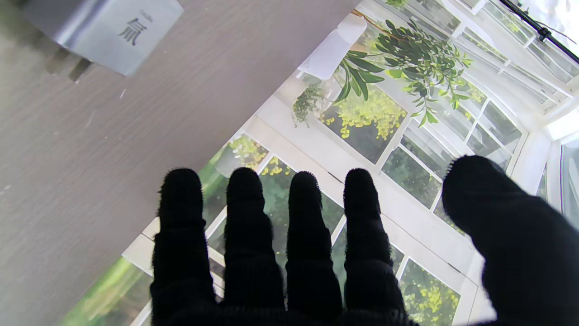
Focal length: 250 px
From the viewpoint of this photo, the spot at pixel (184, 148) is 34.5 cm away.
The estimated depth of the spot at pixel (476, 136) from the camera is 75.7 cm.
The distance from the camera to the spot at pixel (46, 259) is 23.1 cm.
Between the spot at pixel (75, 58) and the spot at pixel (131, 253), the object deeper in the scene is the spot at pixel (131, 253).
